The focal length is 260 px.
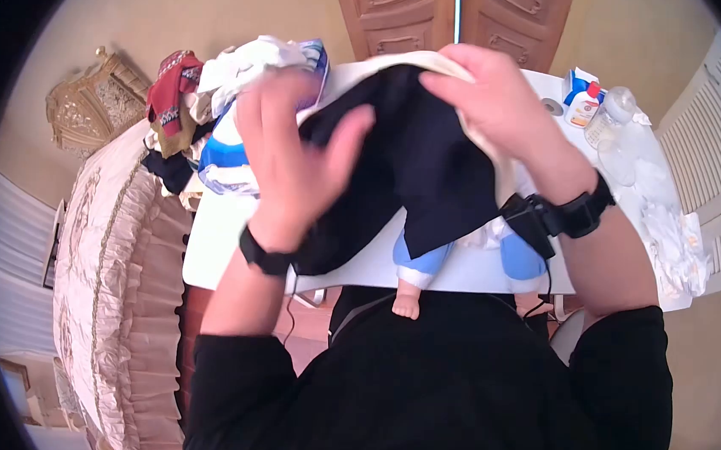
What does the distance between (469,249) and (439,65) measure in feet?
0.889

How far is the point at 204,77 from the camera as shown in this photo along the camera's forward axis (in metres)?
0.391

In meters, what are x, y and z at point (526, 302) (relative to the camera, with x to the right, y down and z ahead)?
(0.237, 0.108, 0.309)

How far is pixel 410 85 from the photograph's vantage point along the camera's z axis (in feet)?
0.664

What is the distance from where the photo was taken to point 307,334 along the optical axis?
3.560 feet

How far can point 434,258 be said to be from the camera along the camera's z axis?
1.073 feet

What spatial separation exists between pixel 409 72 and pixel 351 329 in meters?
0.481

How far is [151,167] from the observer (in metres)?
0.854

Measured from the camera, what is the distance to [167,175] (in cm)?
89.5

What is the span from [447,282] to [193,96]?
3.055 ft

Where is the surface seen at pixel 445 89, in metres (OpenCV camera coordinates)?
(0.063, -0.107, 0.176)

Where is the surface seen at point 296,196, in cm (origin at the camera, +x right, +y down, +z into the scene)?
(-5.1, -2.3, 20.1)

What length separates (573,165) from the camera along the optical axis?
14.4cm

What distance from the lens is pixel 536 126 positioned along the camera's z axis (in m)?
0.138

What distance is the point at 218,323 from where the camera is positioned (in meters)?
0.261

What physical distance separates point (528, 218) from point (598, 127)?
0.408m

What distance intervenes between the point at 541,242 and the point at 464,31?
3.095 ft

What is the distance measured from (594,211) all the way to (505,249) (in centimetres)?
17.4
